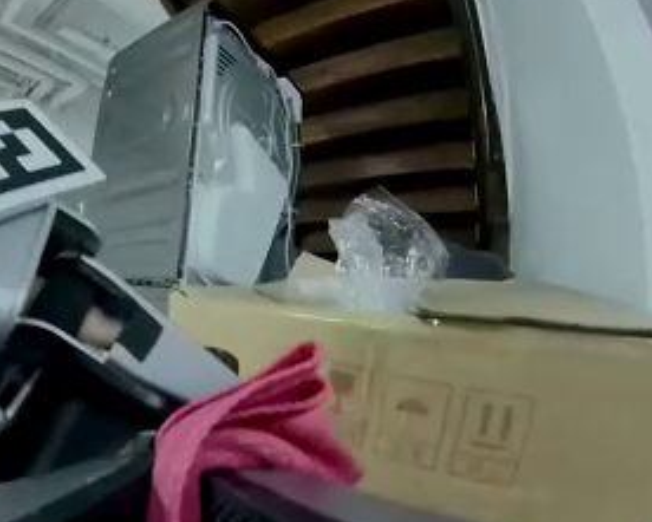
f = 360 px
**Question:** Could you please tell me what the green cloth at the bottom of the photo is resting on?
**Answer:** The cloth is actually pink rather than green, and it is draped over the dark gripper.

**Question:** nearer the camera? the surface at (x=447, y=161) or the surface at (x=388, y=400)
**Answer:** surface at (x=388, y=400)

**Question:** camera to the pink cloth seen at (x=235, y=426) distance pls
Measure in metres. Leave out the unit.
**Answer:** 0.099

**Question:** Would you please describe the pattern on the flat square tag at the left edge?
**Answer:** It has a blocky black-and-white pattern, like a fiducial marker.

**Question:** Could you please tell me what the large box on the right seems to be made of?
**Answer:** Brown cardboard

